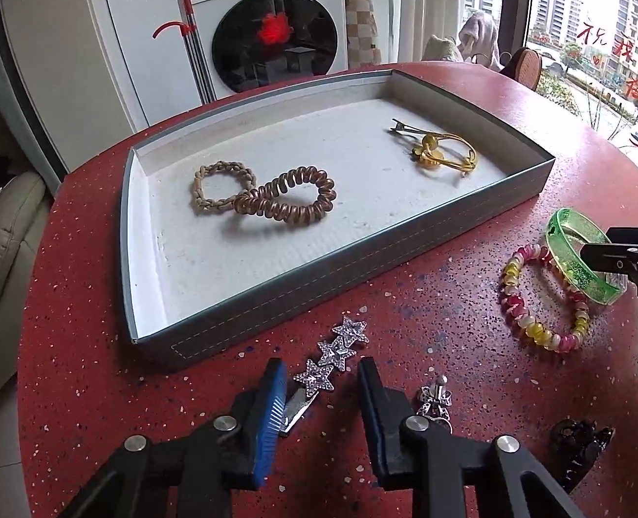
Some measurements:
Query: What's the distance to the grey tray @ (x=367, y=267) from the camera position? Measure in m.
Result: It's roughly 0.143 m from the lens.
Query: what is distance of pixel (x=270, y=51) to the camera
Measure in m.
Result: It's 0.957 m away.
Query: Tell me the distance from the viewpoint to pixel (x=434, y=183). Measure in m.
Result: About 0.199 m from the camera.
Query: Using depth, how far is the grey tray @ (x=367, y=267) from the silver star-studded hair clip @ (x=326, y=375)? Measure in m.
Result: About 0.055 m.
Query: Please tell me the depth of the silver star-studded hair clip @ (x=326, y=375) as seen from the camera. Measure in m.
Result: It's 0.118 m away.
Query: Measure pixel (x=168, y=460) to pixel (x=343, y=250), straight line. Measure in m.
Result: I get 0.099 m.
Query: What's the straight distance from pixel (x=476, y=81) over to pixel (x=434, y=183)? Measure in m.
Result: About 0.342 m, straight-line.
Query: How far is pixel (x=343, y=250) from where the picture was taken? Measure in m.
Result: About 0.123 m.
